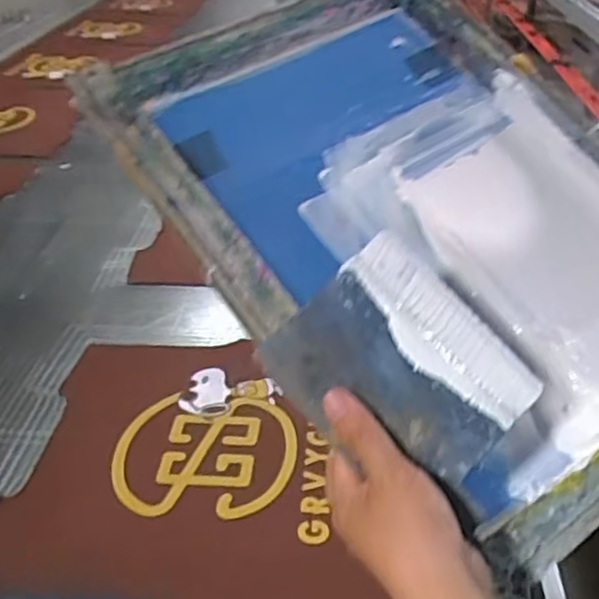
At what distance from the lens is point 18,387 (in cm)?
80.3

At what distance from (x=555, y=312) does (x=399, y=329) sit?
0.712 feet

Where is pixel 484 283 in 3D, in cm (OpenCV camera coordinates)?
(16.5, -1.4, 59.8)

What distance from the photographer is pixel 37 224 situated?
1.13 metres

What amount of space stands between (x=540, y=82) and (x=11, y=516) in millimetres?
669

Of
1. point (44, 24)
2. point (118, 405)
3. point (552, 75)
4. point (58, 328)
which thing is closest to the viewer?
point (552, 75)

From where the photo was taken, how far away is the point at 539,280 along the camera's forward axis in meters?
0.60

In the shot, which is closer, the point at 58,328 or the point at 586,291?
the point at 586,291

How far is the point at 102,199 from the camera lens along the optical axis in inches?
47.99

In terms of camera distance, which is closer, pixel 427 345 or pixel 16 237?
pixel 427 345

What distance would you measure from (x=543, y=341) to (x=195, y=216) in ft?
1.01

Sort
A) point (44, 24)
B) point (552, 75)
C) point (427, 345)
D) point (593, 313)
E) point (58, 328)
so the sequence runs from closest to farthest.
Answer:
point (427, 345)
point (593, 313)
point (552, 75)
point (58, 328)
point (44, 24)

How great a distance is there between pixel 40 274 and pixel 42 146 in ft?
1.93

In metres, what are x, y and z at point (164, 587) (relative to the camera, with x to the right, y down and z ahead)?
(-0.117, 0.249, 0.575)

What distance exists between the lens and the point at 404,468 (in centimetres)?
38.2

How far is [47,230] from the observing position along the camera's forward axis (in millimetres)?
1118

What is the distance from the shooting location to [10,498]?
66.0 centimetres

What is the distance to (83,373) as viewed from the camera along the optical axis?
32.31 inches

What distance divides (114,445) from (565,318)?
0.47 m

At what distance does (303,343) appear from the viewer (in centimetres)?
42.4

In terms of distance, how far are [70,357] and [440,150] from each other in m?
0.51

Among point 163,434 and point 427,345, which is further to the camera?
point 163,434

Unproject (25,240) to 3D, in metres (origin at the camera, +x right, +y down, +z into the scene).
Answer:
(-0.435, -0.092, 1.094)
